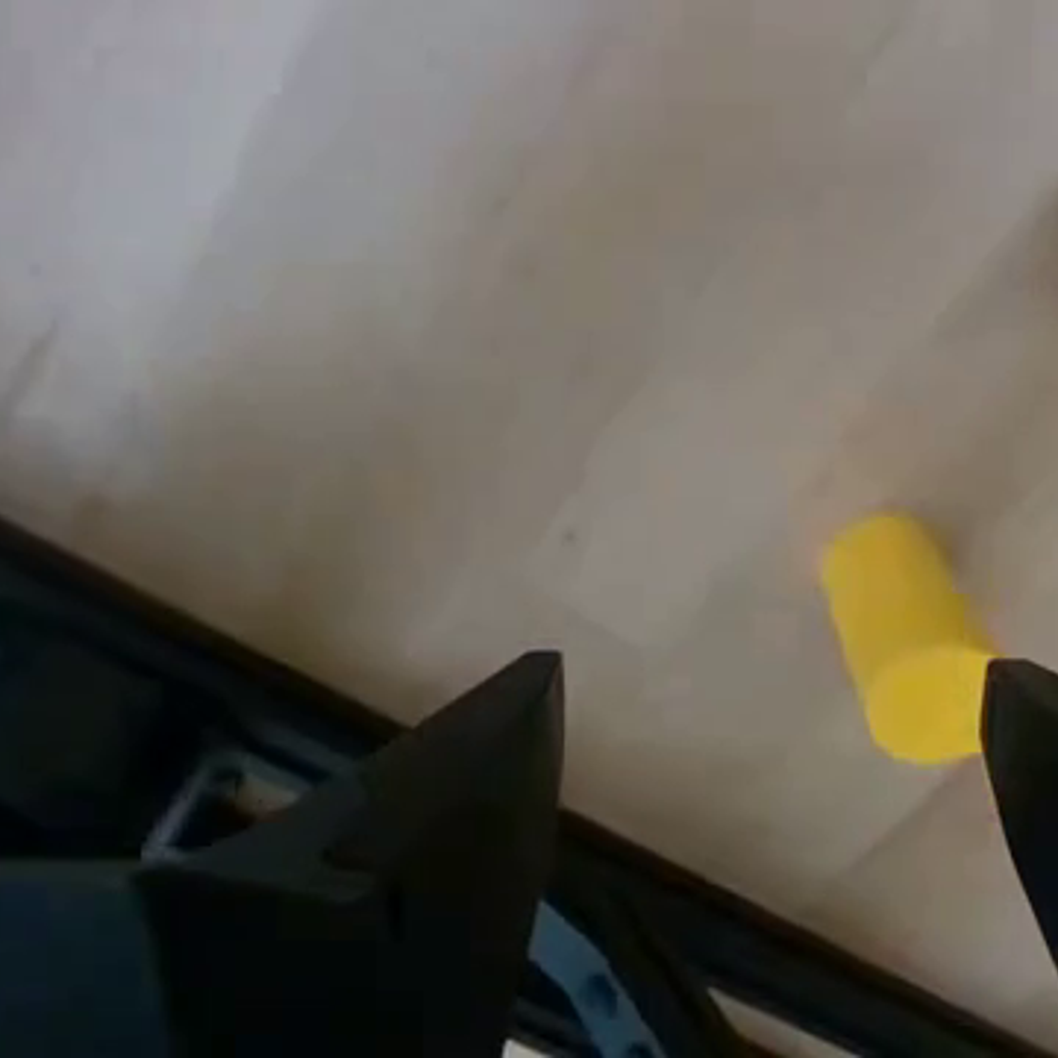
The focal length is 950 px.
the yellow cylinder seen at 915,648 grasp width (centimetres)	3
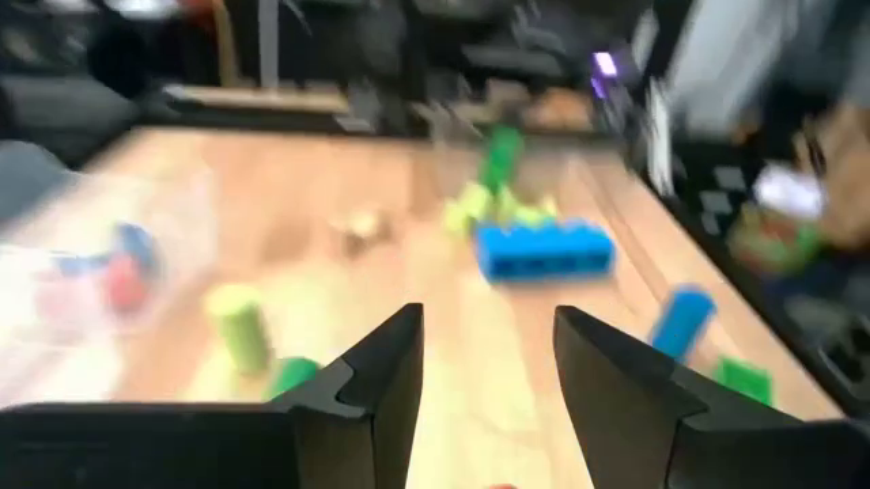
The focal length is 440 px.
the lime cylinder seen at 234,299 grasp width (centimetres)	3
